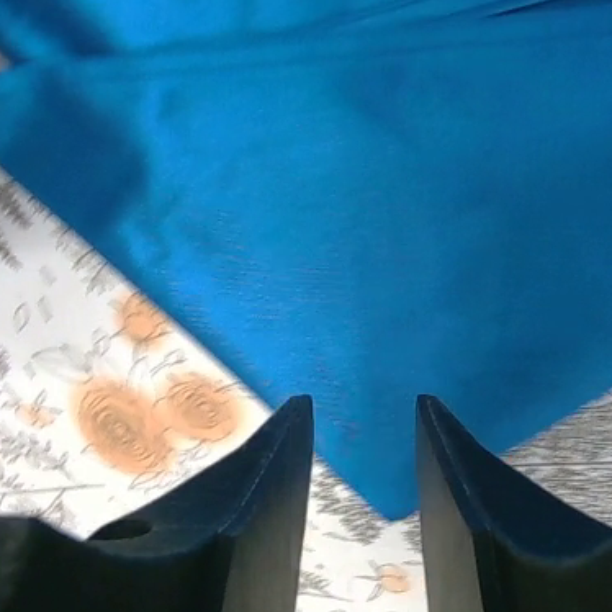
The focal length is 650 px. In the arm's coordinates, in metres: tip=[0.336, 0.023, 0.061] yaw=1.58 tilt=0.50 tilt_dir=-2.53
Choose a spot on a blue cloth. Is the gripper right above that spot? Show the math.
Blue cloth: at (475, 210)
Spot straight below the gripper: (409, 331)
Error right in the picture: about 0.016 m
Error up in the picture: about 0.037 m
Picture right, in the arm's axes = (cos(yaw), sin(yaw)) = (cos(1.58), sin(1.58)) = (-0.009, 1.000)
Picture up, in the arm's axes = (-sin(yaw), cos(yaw)) = (-1.000, -0.009)
Move = error right * picture right + error up * picture up = 0.016 * (-0.009, 1.000) + 0.037 * (-1.000, -0.009) = (-0.037, 0.016) m
New position = tip + move = (0.336, 0.023) + (-0.037, 0.016) = (0.299, 0.039) m
Length of the move = sqrt((-0.037)^2 + 0.016^2) = 0.040 m
Lined up (within 0.02 m)? 0.040 >= 0.02, so no
